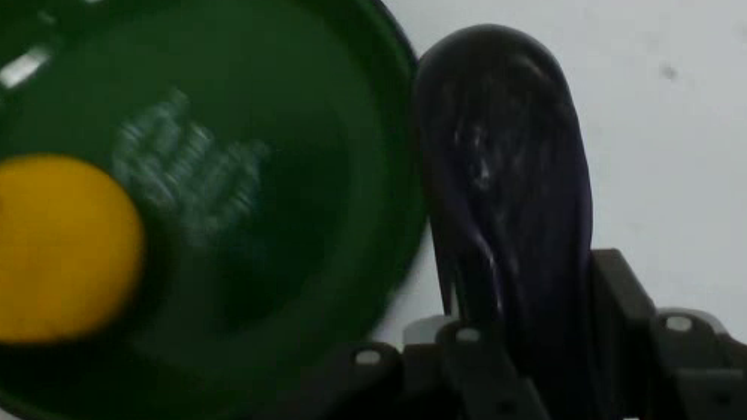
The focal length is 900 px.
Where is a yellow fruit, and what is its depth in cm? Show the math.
Location: (36, 247)
Edges: (31, 156), (31, 346)
Span in the image = 346 − 156 = 190 px
Real span ≈ 7.0 cm
Depth = focal length × real span ÷ span in the image = 900 × 7.0 ÷ 190 = 33.2 cm
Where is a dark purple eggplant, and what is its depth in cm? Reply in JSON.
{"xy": [504, 199], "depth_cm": 18.3}
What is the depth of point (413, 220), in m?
0.36
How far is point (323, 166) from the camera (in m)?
0.38
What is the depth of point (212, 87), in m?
0.38
